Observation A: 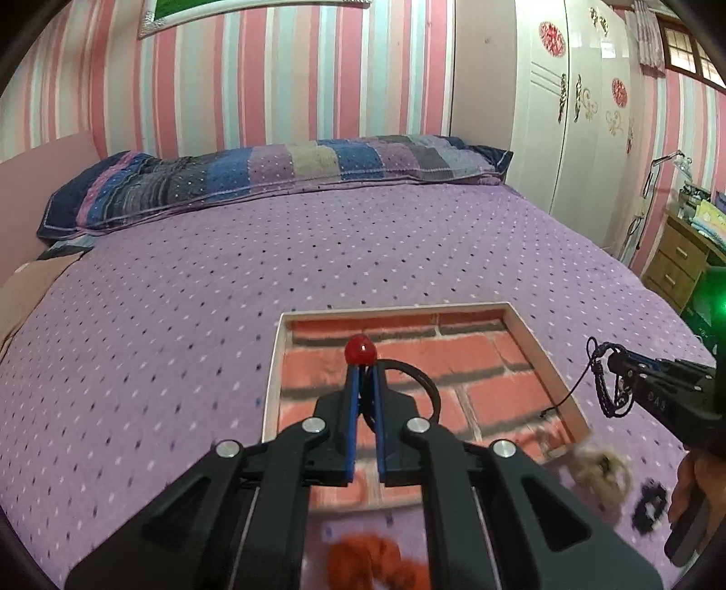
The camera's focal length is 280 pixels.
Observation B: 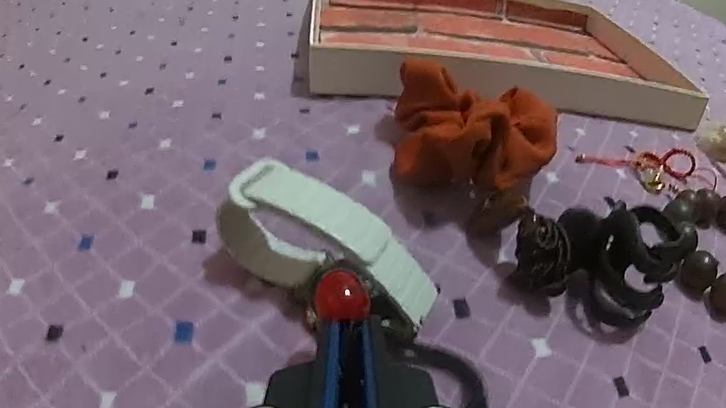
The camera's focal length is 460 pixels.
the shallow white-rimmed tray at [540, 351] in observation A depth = 12.0 inches
